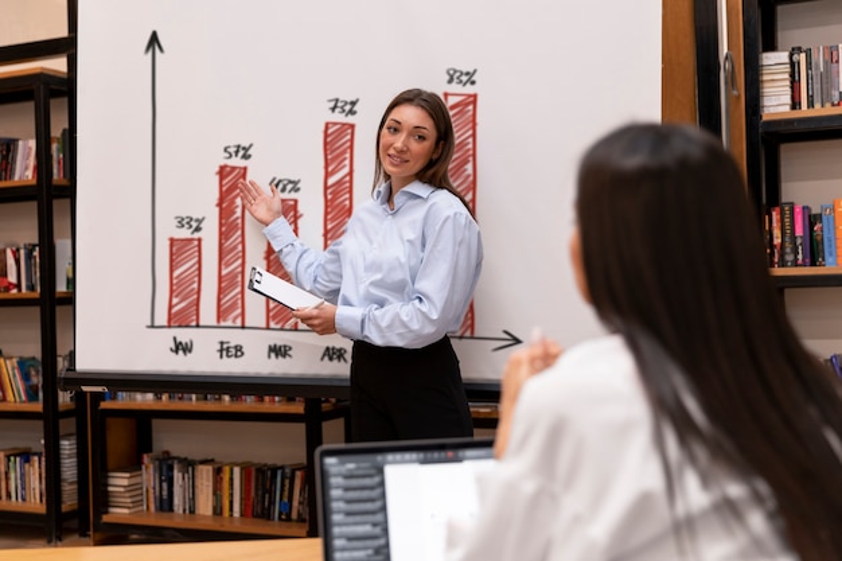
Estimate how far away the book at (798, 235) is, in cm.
354.9
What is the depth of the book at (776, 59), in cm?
352.3
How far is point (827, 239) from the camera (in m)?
3.52
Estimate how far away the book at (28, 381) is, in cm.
503.9
